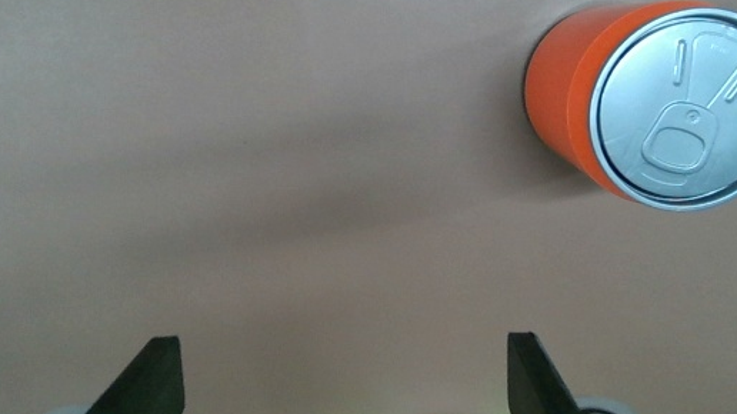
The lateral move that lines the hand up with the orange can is 24.2cm to the right.
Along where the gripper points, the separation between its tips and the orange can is 28.4cm.
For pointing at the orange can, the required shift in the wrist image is up.
